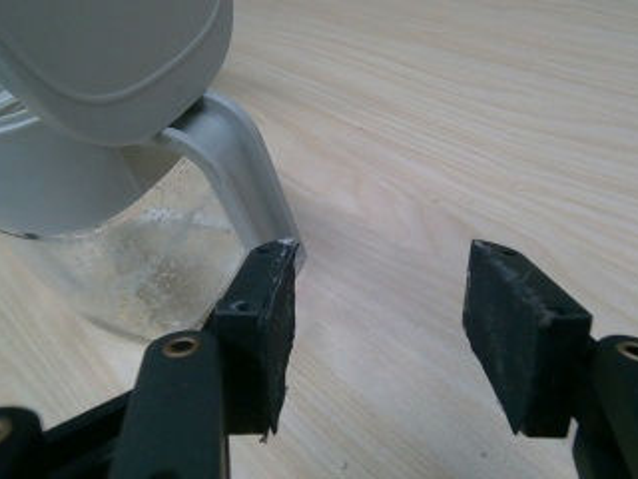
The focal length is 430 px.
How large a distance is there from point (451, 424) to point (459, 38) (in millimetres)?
291

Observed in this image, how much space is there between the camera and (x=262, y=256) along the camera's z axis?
0.304ft

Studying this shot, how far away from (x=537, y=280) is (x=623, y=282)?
12.2 cm

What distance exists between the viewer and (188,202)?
158mm

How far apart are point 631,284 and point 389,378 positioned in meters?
0.104

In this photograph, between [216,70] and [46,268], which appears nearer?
[216,70]

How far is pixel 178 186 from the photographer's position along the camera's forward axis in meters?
0.151

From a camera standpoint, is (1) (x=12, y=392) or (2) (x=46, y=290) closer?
(1) (x=12, y=392)

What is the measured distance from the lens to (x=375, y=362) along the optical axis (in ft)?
0.534

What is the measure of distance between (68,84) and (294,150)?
176mm

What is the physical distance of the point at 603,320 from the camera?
159mm

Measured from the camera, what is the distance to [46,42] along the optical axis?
8.4cm

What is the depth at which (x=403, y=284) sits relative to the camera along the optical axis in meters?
0.184

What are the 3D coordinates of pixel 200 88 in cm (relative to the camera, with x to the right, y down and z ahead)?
(-3.4, -4.3, 12.4)

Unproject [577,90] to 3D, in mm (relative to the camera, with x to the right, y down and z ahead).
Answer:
(160, -92, 259)

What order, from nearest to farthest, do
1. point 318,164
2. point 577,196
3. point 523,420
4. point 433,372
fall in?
point 523,420 < point 433,372 < point 577,196 < point 318,164

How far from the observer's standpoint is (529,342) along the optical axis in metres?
0.071

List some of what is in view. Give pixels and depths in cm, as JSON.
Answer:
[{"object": "container", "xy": [66, 200], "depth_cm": 12.5}]
